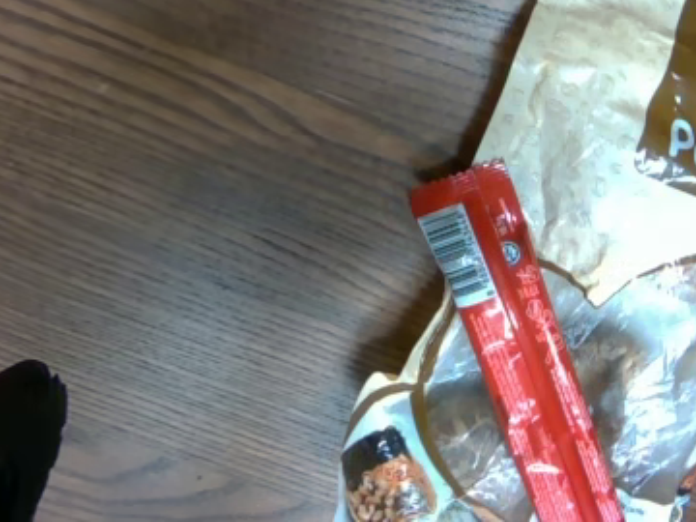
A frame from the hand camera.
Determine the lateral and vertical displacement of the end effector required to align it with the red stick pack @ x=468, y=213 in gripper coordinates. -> 2.8 cm to the right and 2.7 cm down.
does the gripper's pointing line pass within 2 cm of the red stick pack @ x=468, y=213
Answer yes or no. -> No.
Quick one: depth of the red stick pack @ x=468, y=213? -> Approx. 20.2 cm.
